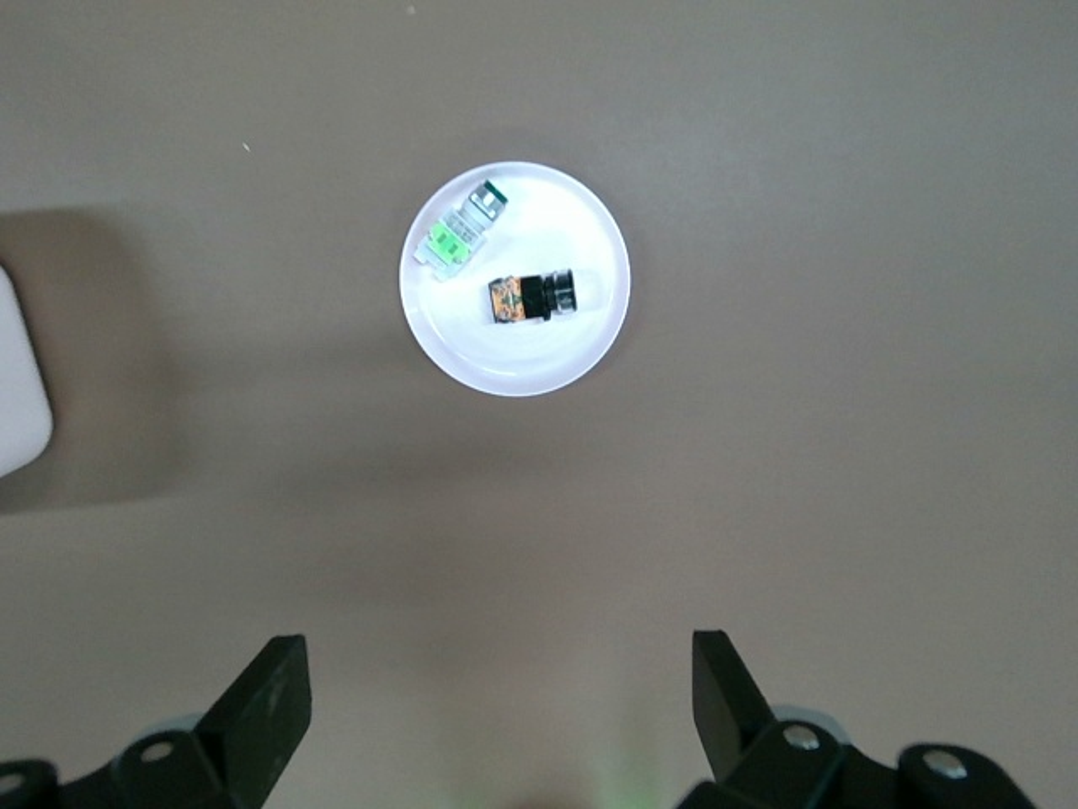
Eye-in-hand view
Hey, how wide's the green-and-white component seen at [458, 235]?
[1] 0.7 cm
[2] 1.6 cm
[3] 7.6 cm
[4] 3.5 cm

[4]

